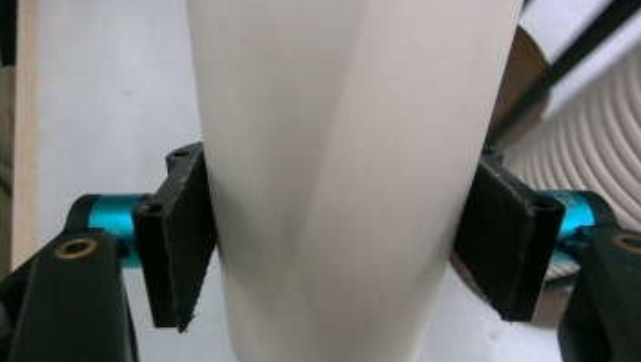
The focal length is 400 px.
Is the distance from the camera to pixel <441, 335> smaller than the distance from the camera to pixel <554, 215>? True or false?
Answer:
False.
Is the distance from the camera to pixel <17, 231> smaller than the distance from the camera to pixel <210, 8>? True or false?
Answer:
False.
How much distance separates the camera from pixel <164, 281>? A rough figure will do. Reply in plain English.
Answer:
It's roughly 8 cm from the lens.
What's the camera's distance to pixel <368, 241>? A rough figure will do. Reply in plain English.
Answer:
8 cm.
How much distance separates the camera from pixel <516, 235>? A rough figure will do. Reply in plain English.
Answer:
The camera is 8 cm from pixel <516, 235>.
How far apart are pixel <554, 215> and pixel <17, 231> in real space, point to point? A rough figure will do. Reply in plain English.
Answer:
20 cm or so.
